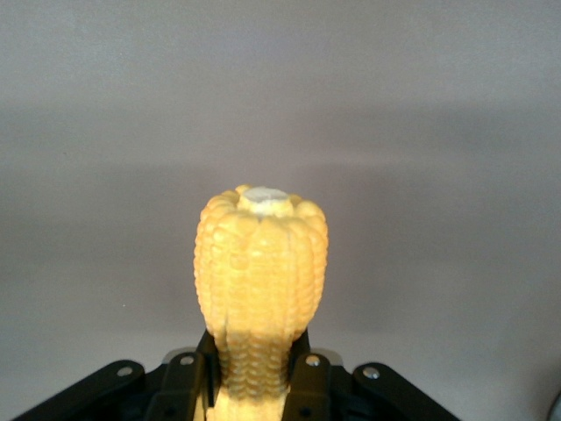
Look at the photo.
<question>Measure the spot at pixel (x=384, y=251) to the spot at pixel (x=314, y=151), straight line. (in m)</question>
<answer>0.107 m</answer>
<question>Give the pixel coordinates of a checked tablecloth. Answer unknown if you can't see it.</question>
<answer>unknown</answer>
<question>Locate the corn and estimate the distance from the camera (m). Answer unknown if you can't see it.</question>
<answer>(x=261, y=264), 0.112 m</answer>
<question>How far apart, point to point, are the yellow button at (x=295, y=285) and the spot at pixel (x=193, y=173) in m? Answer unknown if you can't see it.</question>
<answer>unknown</answer>
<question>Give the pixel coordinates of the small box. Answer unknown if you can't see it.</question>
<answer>unknown</answer>
